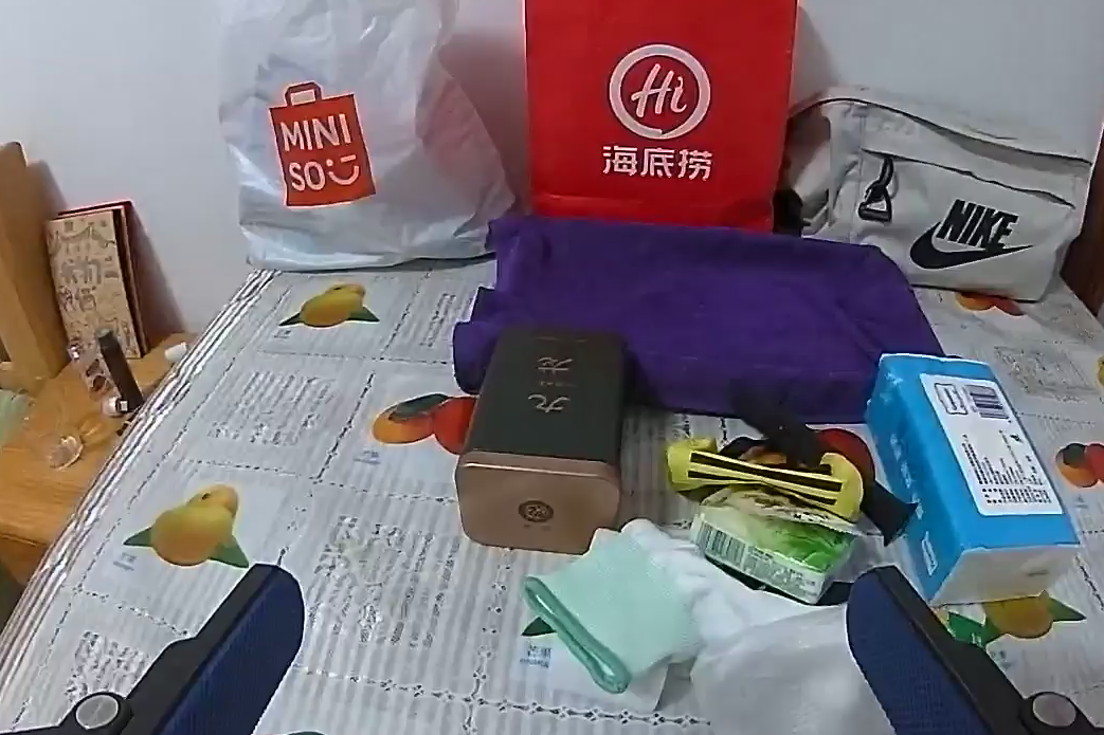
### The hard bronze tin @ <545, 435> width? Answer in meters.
Roughly 0.077 meters.

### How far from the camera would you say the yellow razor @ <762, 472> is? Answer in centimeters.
Roughly 31.3 centimeters.

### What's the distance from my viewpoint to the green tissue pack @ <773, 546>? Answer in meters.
Roughly 0.287 meters.

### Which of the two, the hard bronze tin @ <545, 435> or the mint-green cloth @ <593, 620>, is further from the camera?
The hard bronze tin.

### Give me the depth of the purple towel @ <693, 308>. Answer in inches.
Roughly 20.4 inches.

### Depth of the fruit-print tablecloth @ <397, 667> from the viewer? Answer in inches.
Roughly 11.0 inches.

